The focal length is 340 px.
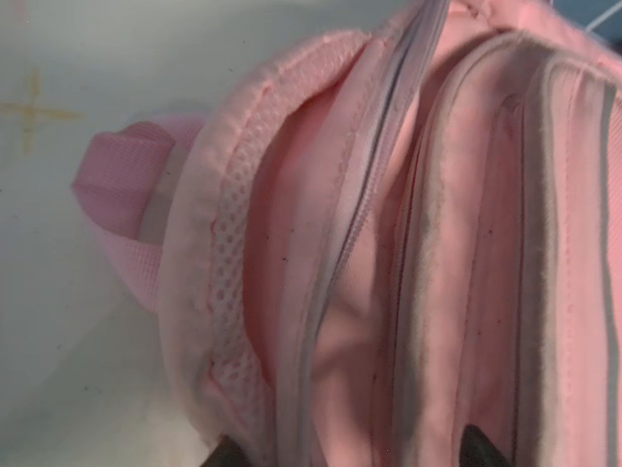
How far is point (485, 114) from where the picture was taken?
0.140 meters

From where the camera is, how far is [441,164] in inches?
4.90

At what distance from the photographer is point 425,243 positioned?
0.114m

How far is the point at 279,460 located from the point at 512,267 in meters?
0.098

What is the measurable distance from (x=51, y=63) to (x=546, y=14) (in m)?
0.224

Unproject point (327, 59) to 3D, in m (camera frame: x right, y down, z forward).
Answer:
(0.006, -0.052, 0.112)

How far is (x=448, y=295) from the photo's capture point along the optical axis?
0.371ft

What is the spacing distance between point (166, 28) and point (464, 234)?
15.2cm

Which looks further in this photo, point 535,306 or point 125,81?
point 125,81

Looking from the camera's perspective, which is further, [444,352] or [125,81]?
[125,81]

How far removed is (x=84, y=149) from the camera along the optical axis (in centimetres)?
14.1

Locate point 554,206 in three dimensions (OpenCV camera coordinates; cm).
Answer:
(9.1, -0.9, 11.7)

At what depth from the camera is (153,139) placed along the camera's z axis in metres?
0.146

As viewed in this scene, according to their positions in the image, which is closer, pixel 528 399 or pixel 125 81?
pixel 528 399

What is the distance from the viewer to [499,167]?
0.132 meters

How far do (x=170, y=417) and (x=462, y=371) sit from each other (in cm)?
10.5

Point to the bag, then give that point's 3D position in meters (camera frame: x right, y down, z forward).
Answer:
(456, 229), at (0.054, -0.001, 0.120)

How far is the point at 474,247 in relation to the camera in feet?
0.397
